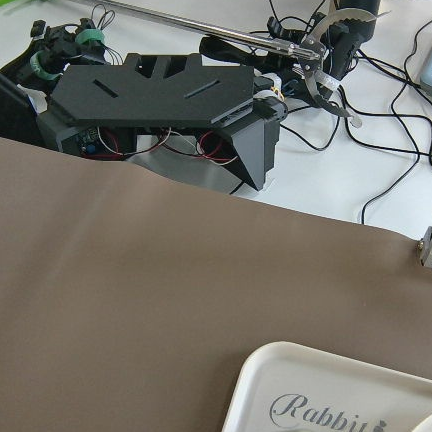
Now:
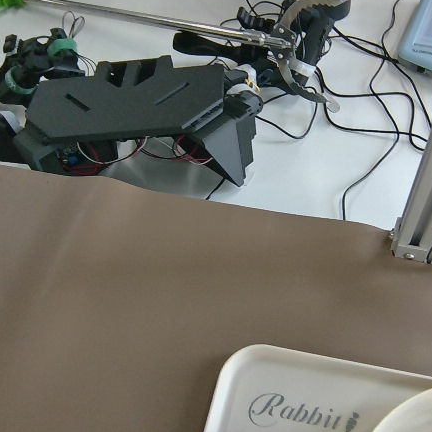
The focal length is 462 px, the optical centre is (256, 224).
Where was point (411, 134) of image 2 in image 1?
[431, 155]
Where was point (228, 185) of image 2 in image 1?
[247, 188]
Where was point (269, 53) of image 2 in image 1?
[295, 65]
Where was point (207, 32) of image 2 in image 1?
[235, 38]
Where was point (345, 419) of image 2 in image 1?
[371, 427]
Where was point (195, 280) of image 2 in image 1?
[217, 273]
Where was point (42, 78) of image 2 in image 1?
[68, 65]
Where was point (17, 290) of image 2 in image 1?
[29, 268]
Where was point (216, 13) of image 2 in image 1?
[242, 25]
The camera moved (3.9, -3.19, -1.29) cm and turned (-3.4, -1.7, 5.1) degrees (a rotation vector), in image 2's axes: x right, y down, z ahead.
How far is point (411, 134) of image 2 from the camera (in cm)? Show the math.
Match in image 1: (431, 155)
Lens distortion: small
Corrected for the turn = (431, 155) rotated by (3.4, 1.7, -5.1) degrees = (441, 109)
Parallax in x = 441 − 411 = 30 px
Pixels from centre = 441 − 256 = 185 px
Depth = (focal length × move right − pixels from centre × move ahead) / parallax = (462 × 3.9 − 185 × (-1.29)) / 30 = (1801.8 − (-238.65)) / 30 = 2040.45 / 30 = 68.0 cm
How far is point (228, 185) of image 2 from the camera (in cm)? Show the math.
Match in image 1: (247, 188)
Lens distortion: small
Corrected for the turn = (247, 188) rotated by (3.4, 1.7, -5.1) degrees = (256, 161)
Parallax in x = 256 − 228 = 28 px
Pixels from centre = 256 − 256 = 0 px
Depth = (focal length × move right − pixels from centre × move ahead) / parallax = (462 × 3.9 − 0 × (-1.29)) / 28 = (1801.8 − 0) / 28 = 1801.8 / 28 = 64.3 cm
